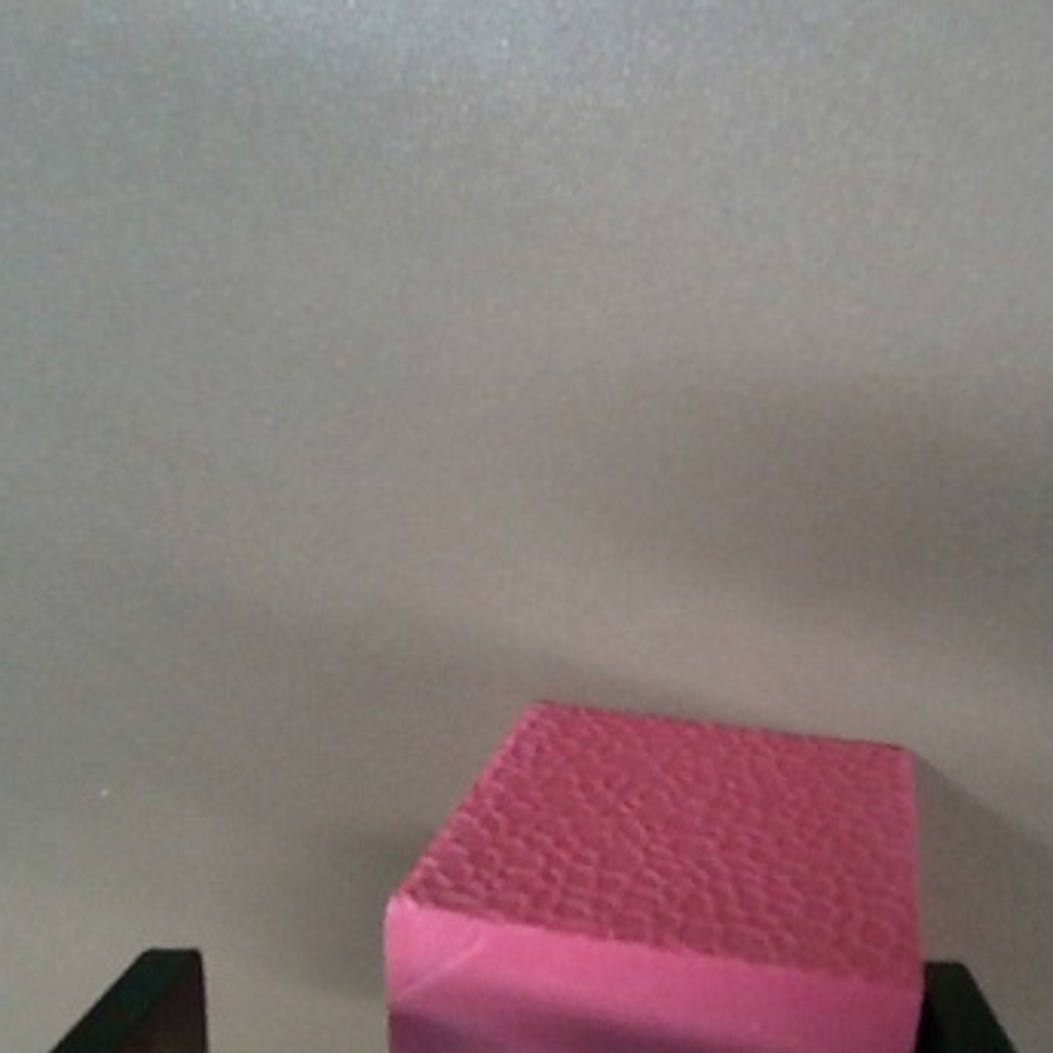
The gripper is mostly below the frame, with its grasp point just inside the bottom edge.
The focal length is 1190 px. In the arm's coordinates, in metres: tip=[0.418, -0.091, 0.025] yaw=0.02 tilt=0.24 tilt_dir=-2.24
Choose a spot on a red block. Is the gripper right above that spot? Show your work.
Red block: pixel (665, 1005)
Where the gripper would land: (556, 1021)
Error right in the picture: about 0.018 m
Error up in the picture: about 0.024 m
Picture right, in the arm's axes = (cos(yaw), sin(yaw)) = (cos(0.02), sin(0.02)) = (1.000, 0.020)
Picture up, in the arm's axes = (-sin(yaw), cos(yaw)) = (-0.020, 1.000)
Move = error right * picture right + error up * picture up = 0.018 * (1.000, 0.020) + 0.024 * (-0.020, 1.000) = (0.018, 0.024) m
Goal = tip + move = (0.418, -0.091) + (0.018, 0.024) = (0.436, -0.067) m
Length of the move = sqrt(0.018^2 + 0.024^2) = 0.030 m
Lined up (within 0.02 m)? 0.030 >= 0.02, so no
